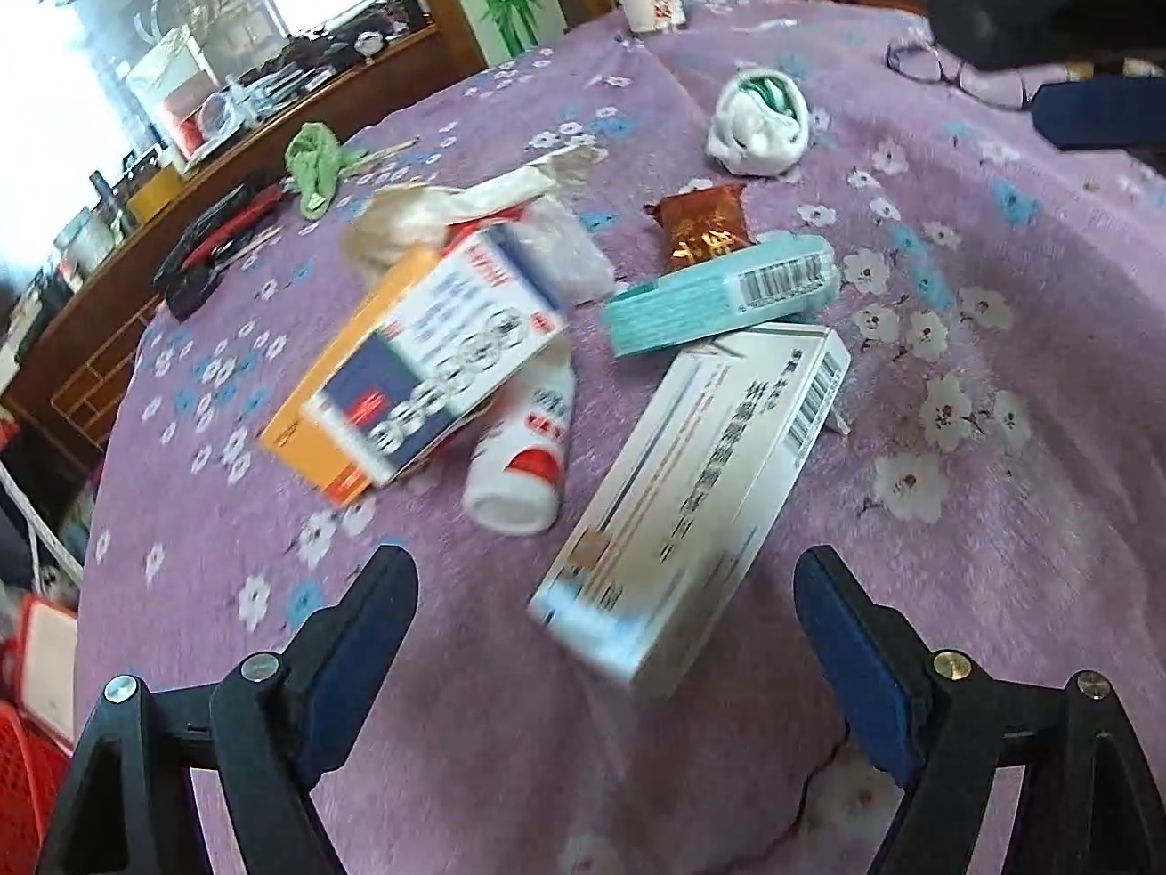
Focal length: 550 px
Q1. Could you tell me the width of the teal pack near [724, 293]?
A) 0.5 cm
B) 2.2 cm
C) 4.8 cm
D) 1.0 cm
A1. B

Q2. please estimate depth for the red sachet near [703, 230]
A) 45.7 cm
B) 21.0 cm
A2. B

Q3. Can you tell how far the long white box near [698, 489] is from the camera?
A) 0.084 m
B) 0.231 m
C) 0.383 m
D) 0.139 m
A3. D

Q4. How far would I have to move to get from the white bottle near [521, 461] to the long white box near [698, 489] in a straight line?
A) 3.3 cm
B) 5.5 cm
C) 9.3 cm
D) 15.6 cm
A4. B

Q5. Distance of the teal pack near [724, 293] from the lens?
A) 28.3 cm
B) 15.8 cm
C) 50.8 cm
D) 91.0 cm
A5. B

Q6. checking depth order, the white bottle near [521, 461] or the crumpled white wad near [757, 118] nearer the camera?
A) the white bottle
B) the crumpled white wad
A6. A

